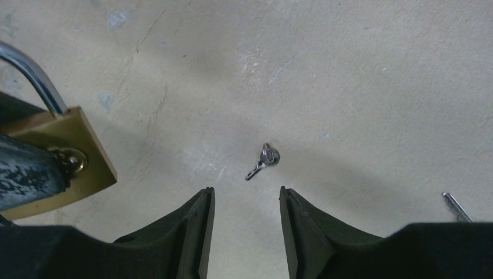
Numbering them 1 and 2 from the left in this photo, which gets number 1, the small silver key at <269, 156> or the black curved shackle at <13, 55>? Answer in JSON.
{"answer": "the black curved shackle"}

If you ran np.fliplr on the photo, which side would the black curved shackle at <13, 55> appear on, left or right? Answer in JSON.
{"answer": "right"}

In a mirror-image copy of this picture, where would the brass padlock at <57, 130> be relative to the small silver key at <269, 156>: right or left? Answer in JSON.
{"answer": "right"}

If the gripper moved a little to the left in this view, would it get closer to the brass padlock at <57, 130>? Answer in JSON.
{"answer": "yes"}

